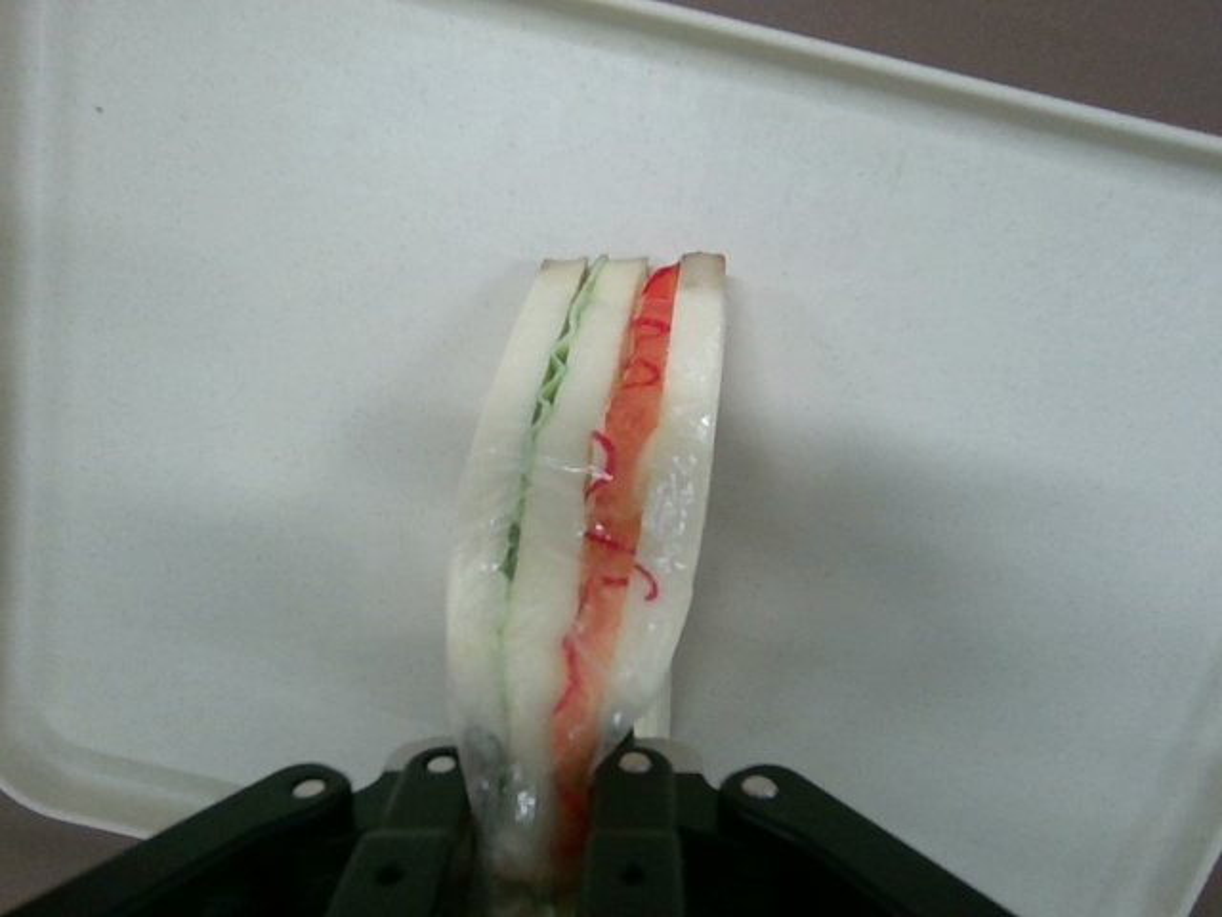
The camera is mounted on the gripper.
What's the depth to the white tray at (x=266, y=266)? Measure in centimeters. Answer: 20.1 centimetres.
